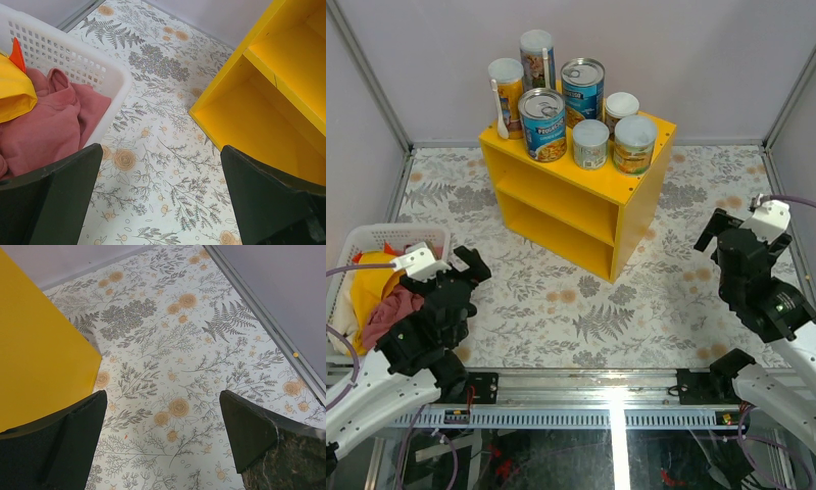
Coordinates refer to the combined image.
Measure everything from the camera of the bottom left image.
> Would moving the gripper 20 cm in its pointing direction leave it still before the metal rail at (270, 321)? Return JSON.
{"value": true}
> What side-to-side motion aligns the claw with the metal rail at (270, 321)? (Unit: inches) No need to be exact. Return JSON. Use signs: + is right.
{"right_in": 10}
